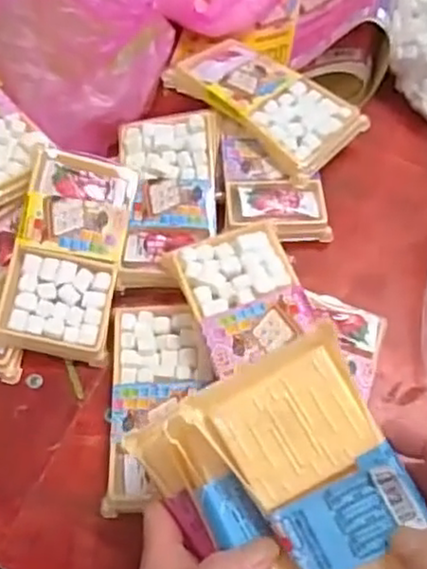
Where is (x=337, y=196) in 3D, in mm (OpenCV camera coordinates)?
(93, -66, 517)

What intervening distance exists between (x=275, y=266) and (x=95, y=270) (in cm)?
11.8

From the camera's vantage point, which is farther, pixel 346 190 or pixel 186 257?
pixel 346 190

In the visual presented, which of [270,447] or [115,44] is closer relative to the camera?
[270,447]

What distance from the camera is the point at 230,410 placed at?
315 mm

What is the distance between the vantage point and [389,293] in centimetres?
47.3

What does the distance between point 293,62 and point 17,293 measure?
0.279 metres

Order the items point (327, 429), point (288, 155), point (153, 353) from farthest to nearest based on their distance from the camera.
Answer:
point (288, 155) > point (153, 353) > point (327, 429)

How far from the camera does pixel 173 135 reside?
50.2 centimetres

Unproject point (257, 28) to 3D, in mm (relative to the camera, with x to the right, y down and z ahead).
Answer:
(37, -215, 585)

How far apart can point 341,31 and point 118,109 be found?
17.2 cm

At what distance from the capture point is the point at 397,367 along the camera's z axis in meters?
0.446

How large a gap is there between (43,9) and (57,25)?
0.053ft

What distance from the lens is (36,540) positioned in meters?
0.396

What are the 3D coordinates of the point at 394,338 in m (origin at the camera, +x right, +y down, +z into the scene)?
(0.120, 0.036, 0.456)

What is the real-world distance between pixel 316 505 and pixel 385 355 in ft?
0.548

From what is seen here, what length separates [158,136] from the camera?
50.3 cm

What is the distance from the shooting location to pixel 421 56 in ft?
1.732

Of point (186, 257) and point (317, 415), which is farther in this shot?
point (186, 257)

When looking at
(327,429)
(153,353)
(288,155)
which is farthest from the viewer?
(288,155)

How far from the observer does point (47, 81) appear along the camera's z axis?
49.8cm

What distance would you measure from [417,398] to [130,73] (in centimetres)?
30.5

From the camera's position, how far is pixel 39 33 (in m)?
0.500
